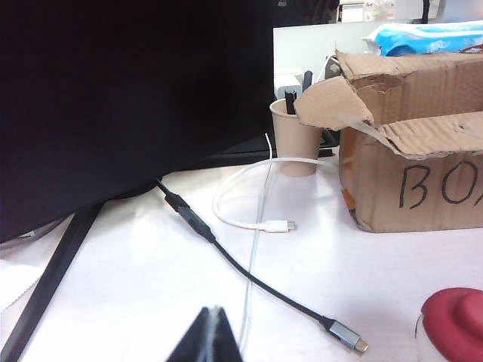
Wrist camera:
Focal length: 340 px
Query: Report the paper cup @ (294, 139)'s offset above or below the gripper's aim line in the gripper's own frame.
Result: 8.9 centimeters down
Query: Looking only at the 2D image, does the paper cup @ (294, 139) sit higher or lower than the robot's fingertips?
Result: higher
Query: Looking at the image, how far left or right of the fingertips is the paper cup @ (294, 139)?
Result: 6.7 centimeters right
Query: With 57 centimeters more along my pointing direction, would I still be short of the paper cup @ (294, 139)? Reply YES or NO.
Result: NO
